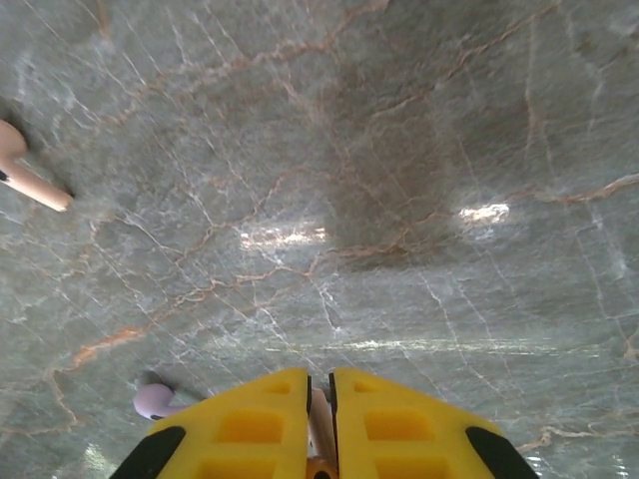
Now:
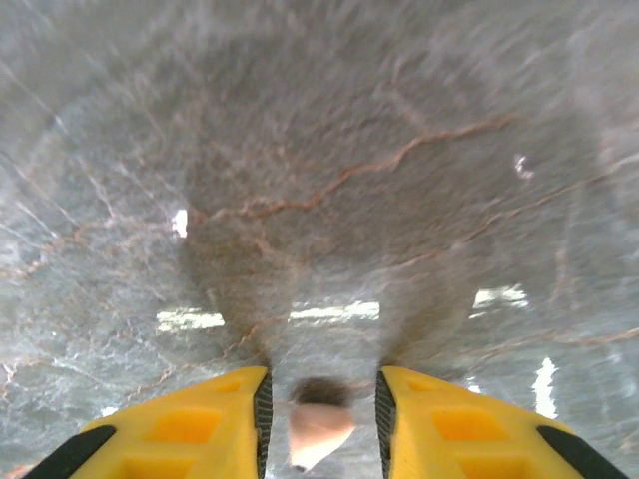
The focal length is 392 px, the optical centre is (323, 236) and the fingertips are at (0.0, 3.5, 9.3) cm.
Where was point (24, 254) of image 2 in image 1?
[121, 102]
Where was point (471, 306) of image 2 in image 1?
[458, 154]
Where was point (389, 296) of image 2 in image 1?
[388, 143]
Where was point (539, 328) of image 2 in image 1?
[519, 183]
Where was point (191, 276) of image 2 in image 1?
[234, 122]
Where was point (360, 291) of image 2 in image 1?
[364, 136]
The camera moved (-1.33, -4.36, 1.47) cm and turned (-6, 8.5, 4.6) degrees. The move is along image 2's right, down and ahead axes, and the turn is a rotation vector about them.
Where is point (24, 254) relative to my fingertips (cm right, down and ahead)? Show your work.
Match in image 1: (121, 102)
Lens distortion: small
With the camera's turn undone = (121, 102) rotated by (6, -8.5, -4.6) degrees = (15, 60)
Disparity in y = 60 − 254 = -194 px
Pixels from centre = 60 − 236 = -176 px
Depth = (focal length × move down − pixels from centre × move ahead) / disparity = (392 × (-4.36) − (-176) × 1.47) / (-194) = (-1709.12 − (-258.72)) / (-194) = -1450.4 / (-194) = 7.5 cm
Right of the camera = (x − centre x) × depth / focal length = (24 − 323) × 7.5 / 392 = -5.7 cm
Down from the camera = (y − centre y) × depth / focal length = (254 − 236) × 7.5 / 392 = 0.3 cm
From the fingertips = (right, down, depth) − fingertips = (-5.7, 0.3, 7.5) − (0.0, 3.5, 9.3) = (-5.7, -3.2, -1.8) cm
If I closed now, would that point be between the fingertips? no
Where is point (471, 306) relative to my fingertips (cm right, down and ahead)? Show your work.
Match in image 1: (458, 154)
Lens distortion: small
With the camera's turn undone = (458, 154) rotated by (6, -8.5, -4.6) degrees = (390, 106)
Disparity in y = 106 − 306 = -200 px
Pixels from centre = 106 − 236 = -130 px
Depth = (focal length × move down − pixels from centre × move ahead) / disparity = (392 × (-4.36) − (-130) × 1.47) / (-200) = (-1709.12 − (-191.1)) / (-200) = -1518.02 / (-200) = 7.6 cm
Right of the camera = (x − centre x) × depth / focal length = (471 − 323) × 7.6 / 392 = 2.9 cm
Down from the camera = (y − centre y) × depth / focal length = (306 − 236) × 7.6 / 392 = 1.4 cm
From the fingertips = (right, down, depth) − fingertips = (2.9, 1.4, 7.6) − (0.0, 3.5, 9.3) = (2.9, -2.1, -1.7) cm
If I closed now, would that point be between the fingertips? no
